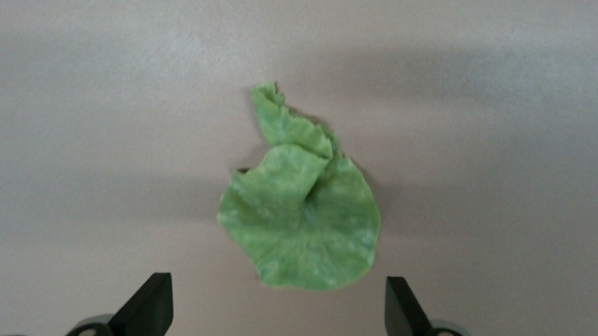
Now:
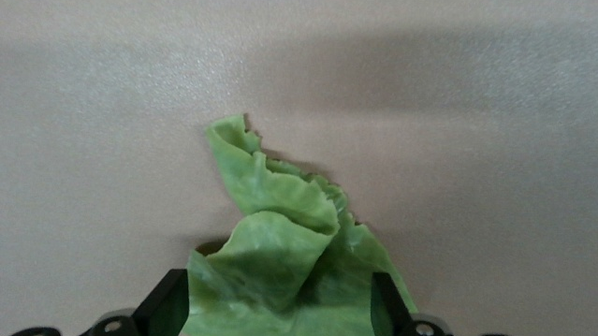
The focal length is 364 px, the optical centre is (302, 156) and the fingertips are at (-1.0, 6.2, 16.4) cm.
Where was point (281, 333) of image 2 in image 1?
[291, 229]
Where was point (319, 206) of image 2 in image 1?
[321, 142]
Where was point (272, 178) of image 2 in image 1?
[293, 122]
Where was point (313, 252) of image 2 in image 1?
[315, 170]
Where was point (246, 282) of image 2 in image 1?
[270, 192]
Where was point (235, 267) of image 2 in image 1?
[263, 182]
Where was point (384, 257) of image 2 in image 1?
[360, 179]
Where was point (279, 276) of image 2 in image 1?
[293, 187]
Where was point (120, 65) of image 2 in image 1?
[193, 46]
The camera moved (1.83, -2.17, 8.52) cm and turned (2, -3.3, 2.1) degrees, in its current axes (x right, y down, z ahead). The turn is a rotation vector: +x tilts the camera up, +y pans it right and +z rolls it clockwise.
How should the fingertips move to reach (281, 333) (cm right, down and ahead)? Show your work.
In image 1: (291, 229)
Lens distortion: small
Corrected for the turn = (291, 229) rotated by (-2, 3.3, -2.1) degrees = (315, 242)
Parallax in y = 242 - 333 = -91 px
Pixels from centre = 242 - 156 = 86 px
Depth = (focal length · move down - pixels from centre · move ahead) / parallax = (364 · (-2.17) - 86 · 8.52) / (-91) = (-789.88 - 732.72) / (-91) = -1522.6 / (-91) = 16.7 cm
Right of the camera = (x - centre x) · depth / focal length = (281 - 302) · 16.7 / 364 = -1.0 cm
Down from the camera = (y - centre y) · depth / focal length = (333 - 156) · 16.7 / 364 = 8.1 cm
From the fingertips = (right, down, depth) - fingertips = (-1.0, 8.1, 16.7) - (-1.0, 6.2, 16.4) = (0.0, 1.9, 0.3) cm
Between the fingers? no
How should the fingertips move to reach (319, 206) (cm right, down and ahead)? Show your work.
In image 1: (321, 142)
Lens distortion: small
Corrected for the turn = (321, 142) rotated by (-2, 3.3, -2.1) degrees = (342, 154)
Parallax in y = 154 - 206 = -52 px
Pixels from centre = 154 - 156 = -2 px
Depth = (focal length · move down - pixels from centre · move ahead) / parallax = (364 · (-2.17) - (-2) · 8.52) / (-52) = (-789.88 - (-17.04)) / (-52) = -772.84 / (-52) = 14.9 cm
Right of the camera = (x - centre x) · depth / focal length = (319 - 302) · 14.9 / 364 = 0.7 cm
Down from the camera = (y - centre y) · depth / focal length = (206 - 156) · 14.9 / 364 = 2.0 cm
From the fingertips = (right, down, depth) - fingertips = (0.7, 2.0, 14.9) - (-1.0, 6.2, 16.4) = (1.7, -4.2, -1.5) cm
Between the fingers? no
